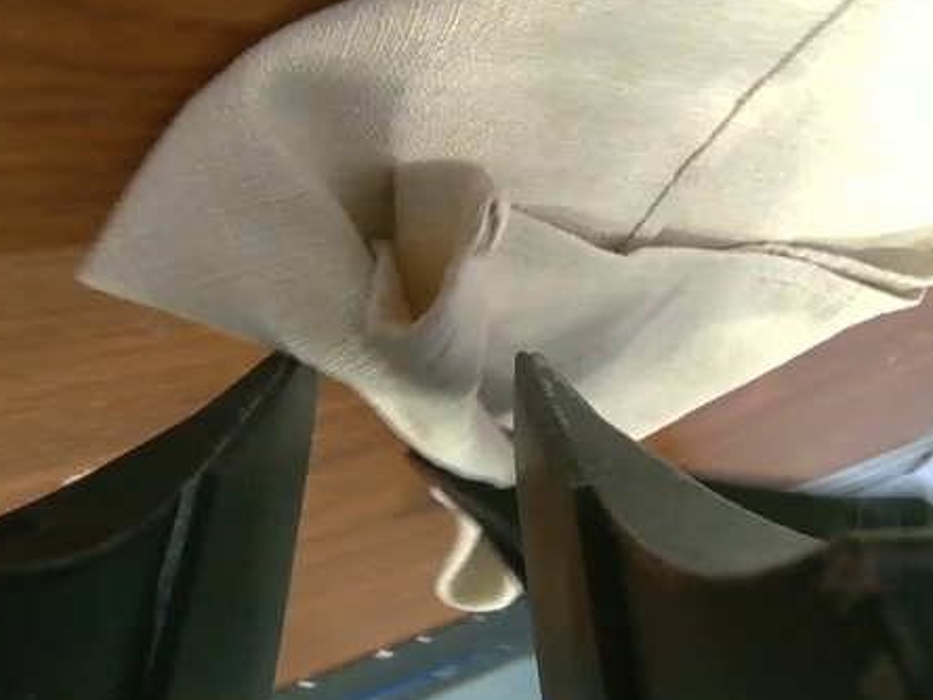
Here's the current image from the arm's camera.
how far to the cloth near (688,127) from the fingertips
[millimetres]
About 89 mm.
